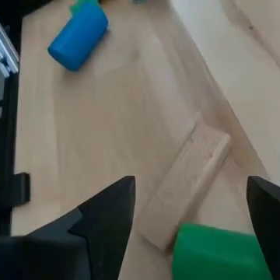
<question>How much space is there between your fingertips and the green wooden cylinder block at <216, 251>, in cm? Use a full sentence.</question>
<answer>Distance from the claw tips to the green wooden cylinder block at <216, 251> is estimated at 3.3 cm.</answer>
